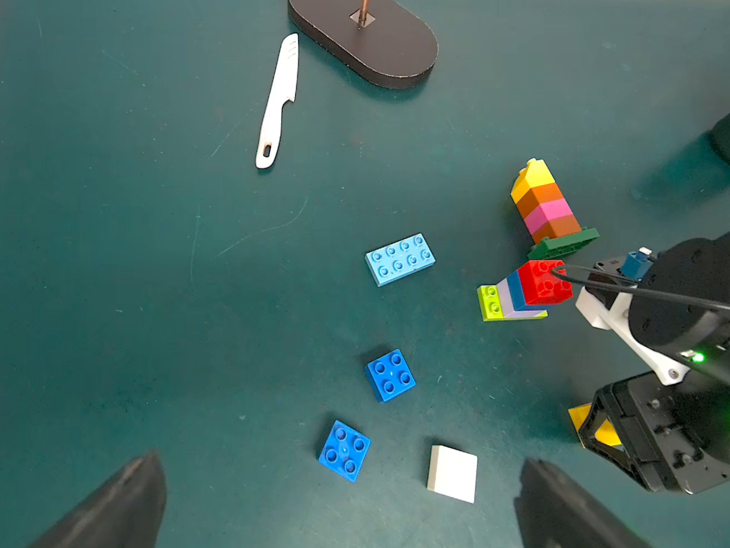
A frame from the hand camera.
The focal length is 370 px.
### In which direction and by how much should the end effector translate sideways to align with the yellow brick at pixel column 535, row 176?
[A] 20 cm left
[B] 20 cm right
[B]

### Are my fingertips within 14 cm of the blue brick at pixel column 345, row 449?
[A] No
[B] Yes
[A]

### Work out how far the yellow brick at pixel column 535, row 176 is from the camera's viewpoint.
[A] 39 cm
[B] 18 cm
[A]

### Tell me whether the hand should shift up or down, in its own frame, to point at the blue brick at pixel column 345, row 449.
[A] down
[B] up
[A]

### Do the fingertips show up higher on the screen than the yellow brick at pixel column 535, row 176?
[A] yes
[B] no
[B]

